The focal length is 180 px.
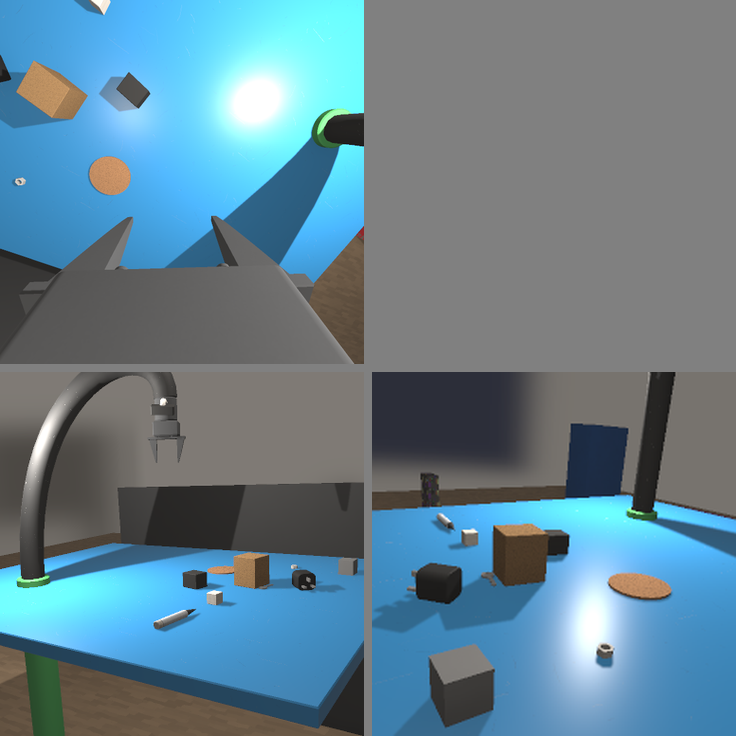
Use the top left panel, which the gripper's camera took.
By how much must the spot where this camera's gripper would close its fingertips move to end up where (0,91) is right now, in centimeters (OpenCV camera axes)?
(-36.8, -21.2, 24.3)

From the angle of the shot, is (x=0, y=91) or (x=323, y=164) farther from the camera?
(x=323, y=164)

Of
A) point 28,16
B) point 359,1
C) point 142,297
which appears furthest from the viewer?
point 359,1

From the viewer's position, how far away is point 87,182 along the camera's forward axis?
443 millimetres

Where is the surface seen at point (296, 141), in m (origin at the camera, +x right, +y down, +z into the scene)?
(0.281, -0.098, 0.449)

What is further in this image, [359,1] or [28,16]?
[359,1]

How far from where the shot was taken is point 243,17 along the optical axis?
0.367 meters

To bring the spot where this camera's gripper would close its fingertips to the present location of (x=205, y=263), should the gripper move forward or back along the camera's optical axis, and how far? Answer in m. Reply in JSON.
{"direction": "forward", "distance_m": 0.404}

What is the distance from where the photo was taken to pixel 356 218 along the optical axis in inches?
20.73

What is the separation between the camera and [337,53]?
15.65 inches

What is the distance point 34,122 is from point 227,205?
1.615 ft

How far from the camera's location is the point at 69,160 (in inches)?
16.74

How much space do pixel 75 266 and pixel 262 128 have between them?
45.7cm

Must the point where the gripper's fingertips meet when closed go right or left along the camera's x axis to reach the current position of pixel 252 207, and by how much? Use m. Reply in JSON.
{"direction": "right", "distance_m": 0.198}

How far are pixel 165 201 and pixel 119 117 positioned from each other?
225mm

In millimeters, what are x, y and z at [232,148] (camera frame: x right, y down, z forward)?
(124, -81, 443)

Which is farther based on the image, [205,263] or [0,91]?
[205,263]

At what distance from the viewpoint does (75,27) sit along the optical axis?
353 mm

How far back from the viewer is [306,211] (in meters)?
0.509

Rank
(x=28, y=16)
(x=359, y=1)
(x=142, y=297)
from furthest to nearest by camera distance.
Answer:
1. (x=359, y=1)
2. (x=28, y=16)
3. (x=142, y=297)

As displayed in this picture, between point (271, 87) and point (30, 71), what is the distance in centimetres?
46.5

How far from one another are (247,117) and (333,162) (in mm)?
264

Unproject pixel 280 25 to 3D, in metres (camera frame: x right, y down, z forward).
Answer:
(0.202, -0.323, 0.375)

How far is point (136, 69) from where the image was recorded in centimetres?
38.0

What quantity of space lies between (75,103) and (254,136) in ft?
1.303

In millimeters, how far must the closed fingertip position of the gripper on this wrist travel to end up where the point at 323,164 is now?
510

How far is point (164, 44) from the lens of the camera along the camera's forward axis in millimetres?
371
